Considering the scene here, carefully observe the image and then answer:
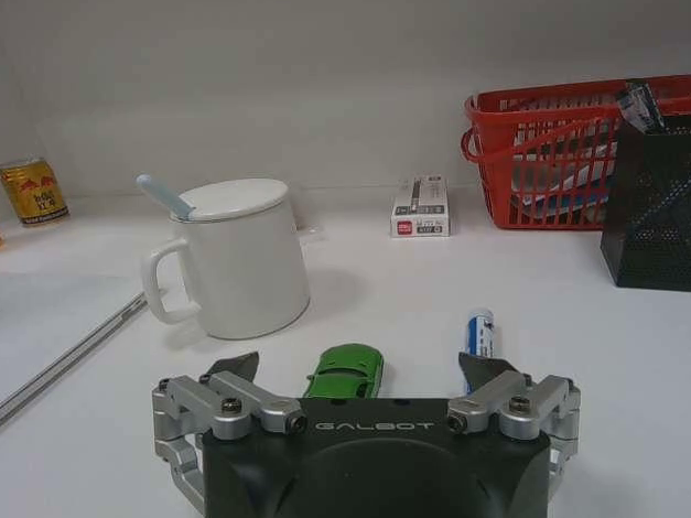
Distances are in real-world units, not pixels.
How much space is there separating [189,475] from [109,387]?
0.15m

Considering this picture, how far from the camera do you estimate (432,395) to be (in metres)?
0.24

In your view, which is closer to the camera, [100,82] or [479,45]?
[479,45]

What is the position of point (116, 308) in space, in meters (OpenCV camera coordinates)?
(-0.187, 0.040, 0.346)

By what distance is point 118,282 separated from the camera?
1.286 feet

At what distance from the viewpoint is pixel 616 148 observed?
35.9 centimetres

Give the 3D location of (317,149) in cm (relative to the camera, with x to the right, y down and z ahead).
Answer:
(-3.9, -15.5, 60.9)

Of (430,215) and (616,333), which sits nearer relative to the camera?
(616,333)

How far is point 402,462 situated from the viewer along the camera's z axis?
100mm

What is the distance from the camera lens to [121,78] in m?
0.64

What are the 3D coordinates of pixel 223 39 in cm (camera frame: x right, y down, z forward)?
(-16.4, -29.6, 57.5)

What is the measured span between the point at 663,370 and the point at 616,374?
0.082 ft

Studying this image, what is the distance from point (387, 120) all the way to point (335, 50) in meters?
0.11

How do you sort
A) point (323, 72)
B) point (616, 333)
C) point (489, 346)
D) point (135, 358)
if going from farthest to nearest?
point (323, 72), point (135, 358), point (616, 333), point (489, 346)

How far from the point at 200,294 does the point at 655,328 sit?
296 mm

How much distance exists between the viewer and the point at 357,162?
602 mm

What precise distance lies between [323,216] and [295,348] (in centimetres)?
26.1

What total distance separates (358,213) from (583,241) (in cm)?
24.3

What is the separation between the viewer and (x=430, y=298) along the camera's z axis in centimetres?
33.2

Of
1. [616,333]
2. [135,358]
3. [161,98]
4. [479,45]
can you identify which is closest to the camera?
[616,333]

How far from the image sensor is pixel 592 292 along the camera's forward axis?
1.031 ft

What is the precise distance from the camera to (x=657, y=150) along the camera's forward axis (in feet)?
0.89

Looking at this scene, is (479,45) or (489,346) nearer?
(489,346)
